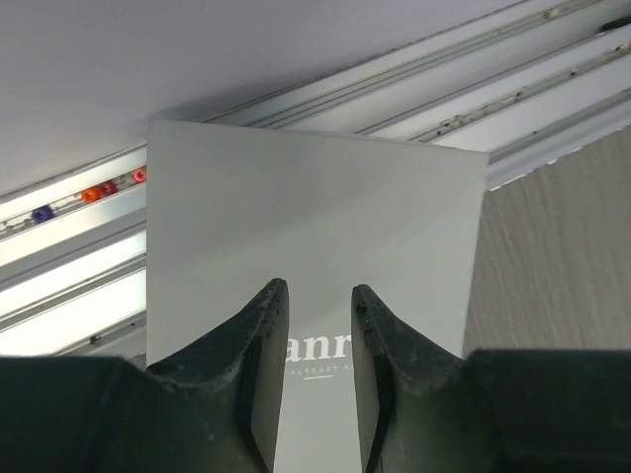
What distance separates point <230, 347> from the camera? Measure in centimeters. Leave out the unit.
8.7

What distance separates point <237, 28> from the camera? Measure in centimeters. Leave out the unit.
23.7

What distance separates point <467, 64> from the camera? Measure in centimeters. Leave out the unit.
26.5

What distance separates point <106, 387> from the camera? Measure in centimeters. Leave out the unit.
3.4

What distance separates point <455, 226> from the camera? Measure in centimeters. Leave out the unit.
20.6

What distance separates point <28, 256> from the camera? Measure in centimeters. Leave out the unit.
22.2

